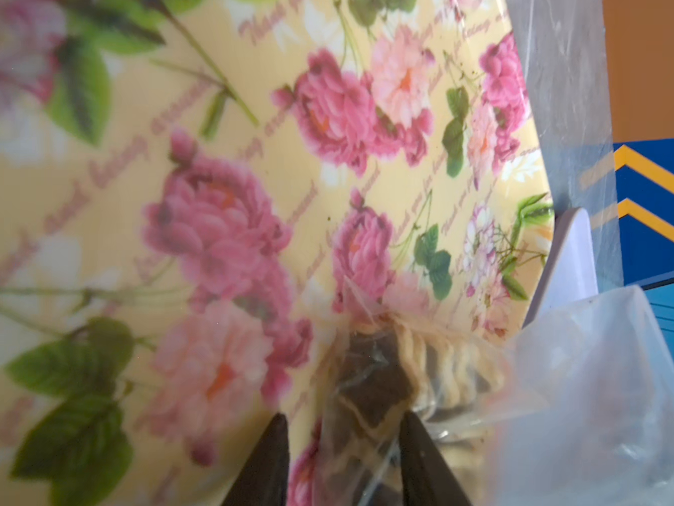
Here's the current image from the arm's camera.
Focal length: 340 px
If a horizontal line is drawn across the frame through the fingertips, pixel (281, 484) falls below it.
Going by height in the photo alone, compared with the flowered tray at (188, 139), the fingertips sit lower.
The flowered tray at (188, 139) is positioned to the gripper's left.
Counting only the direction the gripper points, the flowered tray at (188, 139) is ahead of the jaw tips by 15 millimetres.
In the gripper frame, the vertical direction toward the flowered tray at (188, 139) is up.
